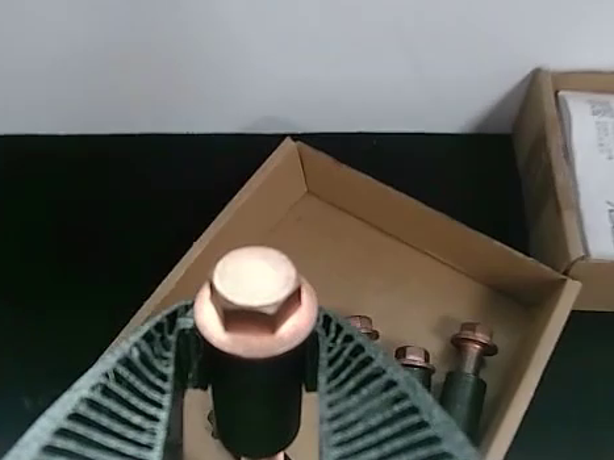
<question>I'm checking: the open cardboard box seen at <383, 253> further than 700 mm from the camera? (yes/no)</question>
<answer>no</answer>
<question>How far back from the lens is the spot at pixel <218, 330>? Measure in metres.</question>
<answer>0.115 m</answer>
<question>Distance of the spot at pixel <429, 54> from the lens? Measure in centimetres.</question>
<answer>32.0 cm</answer>
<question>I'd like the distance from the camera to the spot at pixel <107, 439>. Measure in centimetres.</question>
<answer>8.7 cm</answer>
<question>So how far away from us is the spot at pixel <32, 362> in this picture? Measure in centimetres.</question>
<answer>31.3 cm</answer>
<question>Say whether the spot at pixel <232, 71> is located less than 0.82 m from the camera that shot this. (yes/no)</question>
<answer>yes</answer>
